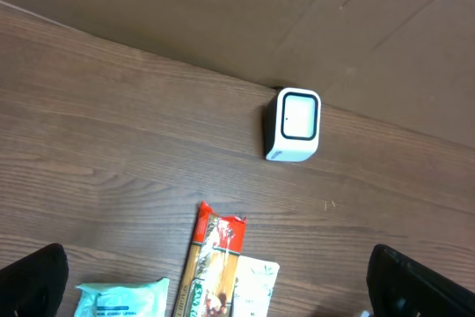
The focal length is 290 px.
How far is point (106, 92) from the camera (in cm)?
52.2
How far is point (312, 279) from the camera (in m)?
0.519
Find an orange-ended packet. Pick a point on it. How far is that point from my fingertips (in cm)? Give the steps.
Where the fingertips would meet: at (210, 260), depth ≈ 9.5 cm
Orange-ended packet: at (205, 296), depth ≈ 43.1 cm
Forward = object depth - fingertip depth = 43.1 - 9.5 = 33.6 cm
Right of the fingertips ≈ -1.1 cm
Down from the fingertips ≈ 17.3 cm
Distance = sqrt(forward^2 + right^2 + down^2) = sqrt(33.6^2 + (-1.1)^2 + 17.3^2) = 37.8 cm
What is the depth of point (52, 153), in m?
0.467
